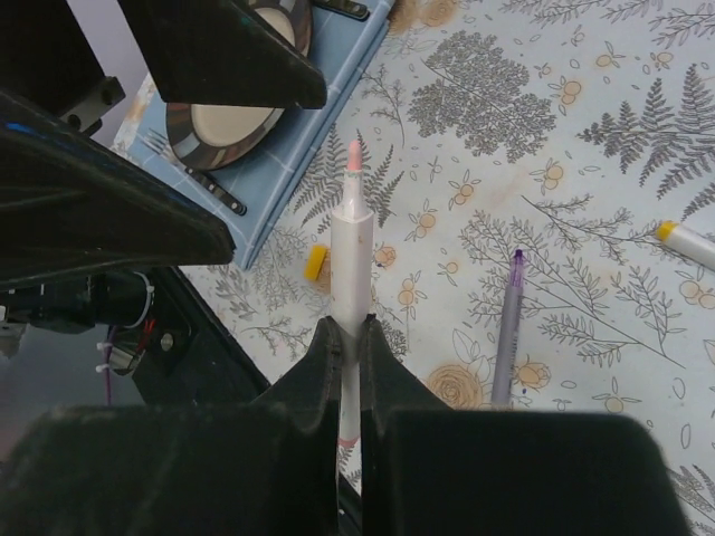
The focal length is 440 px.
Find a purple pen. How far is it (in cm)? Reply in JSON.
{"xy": [515, 287], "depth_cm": 28.3}
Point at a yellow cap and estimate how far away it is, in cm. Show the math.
Location: (318, 251)
Edge pixels: (308, 279), (321, 245)
Span in the image = sqrt((321 - 308)^2 + (279 - 245)^2) = 36 px
True span ≈ 3.2 cm
Depth = focal length * true span / span in the image = 440 * 3.2 / 36 = 39.1 cm
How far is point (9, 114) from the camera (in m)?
0.093
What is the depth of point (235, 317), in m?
0.434
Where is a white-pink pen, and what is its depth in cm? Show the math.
Location: (351, 223)
Edge pixels: (331, 293), (371, 294)
Span in the image = sqrt((371 - 331)^2 + (294 - 293)^2) = 40 px
True span ≈ 1.2 cm
Depth = focal length * true span / span in the image = 440 * 1.2 / 40 = 13.2 cm
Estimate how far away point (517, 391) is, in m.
0.280
